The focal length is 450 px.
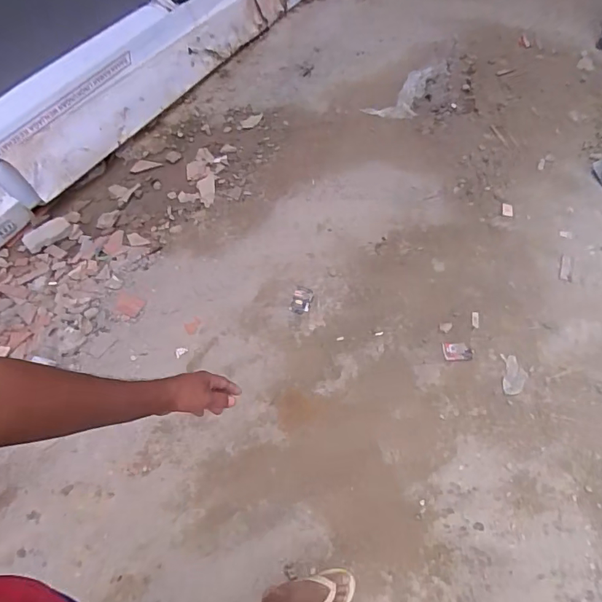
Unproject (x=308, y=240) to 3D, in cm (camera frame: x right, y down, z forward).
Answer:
(3.0, -25.8, 193.7)

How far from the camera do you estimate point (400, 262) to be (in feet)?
6.354

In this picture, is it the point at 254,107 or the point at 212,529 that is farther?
the point at 254,107

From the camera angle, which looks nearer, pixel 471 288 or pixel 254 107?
pixel 471 288

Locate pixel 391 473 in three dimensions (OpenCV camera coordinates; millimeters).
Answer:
(291, 553, 1461)

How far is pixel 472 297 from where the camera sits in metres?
1.855

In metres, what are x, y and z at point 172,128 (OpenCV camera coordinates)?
(-0.660, -0.891, 2.344)

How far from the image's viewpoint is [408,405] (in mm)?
1586

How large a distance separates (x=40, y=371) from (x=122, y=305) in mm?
1326

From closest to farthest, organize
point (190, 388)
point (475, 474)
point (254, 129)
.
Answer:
point (190, 388) → point (475, 474) → point (254, 129)

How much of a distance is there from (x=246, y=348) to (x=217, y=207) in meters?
0.794

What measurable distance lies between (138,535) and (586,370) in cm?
160.2

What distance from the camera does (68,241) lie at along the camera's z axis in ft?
6.280

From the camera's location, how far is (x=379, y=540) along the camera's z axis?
136.5 centimetres

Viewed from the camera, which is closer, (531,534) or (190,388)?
(190,388)

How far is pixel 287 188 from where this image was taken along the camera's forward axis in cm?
210.2

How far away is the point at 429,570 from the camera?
130.8cm

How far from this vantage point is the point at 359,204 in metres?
2.059

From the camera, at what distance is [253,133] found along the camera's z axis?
7.879ft

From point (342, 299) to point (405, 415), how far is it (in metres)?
0.518

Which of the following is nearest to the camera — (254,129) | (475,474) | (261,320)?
(475,474)

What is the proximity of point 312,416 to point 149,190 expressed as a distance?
1.324m

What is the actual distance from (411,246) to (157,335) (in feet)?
3.666
